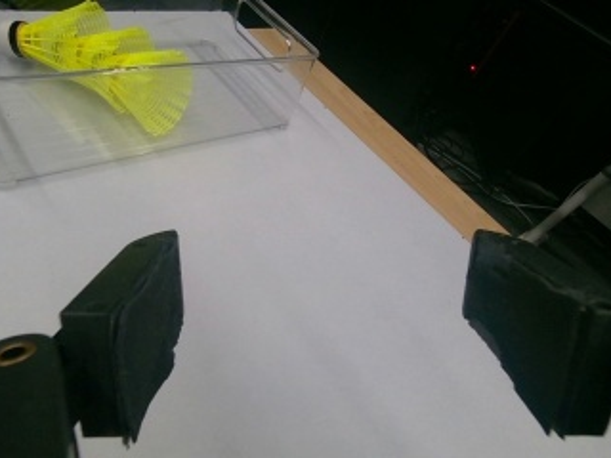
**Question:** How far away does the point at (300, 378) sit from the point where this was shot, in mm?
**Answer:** 244 millimetres

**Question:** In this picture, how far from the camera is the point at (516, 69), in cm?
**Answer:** 167.4 centimetres

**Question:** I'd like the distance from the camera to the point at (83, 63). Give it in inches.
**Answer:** 11.8 inches

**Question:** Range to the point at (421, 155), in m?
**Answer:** 0.500 metres

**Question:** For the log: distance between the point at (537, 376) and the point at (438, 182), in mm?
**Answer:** 418 millimetres

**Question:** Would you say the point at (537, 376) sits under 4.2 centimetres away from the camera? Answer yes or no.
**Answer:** No

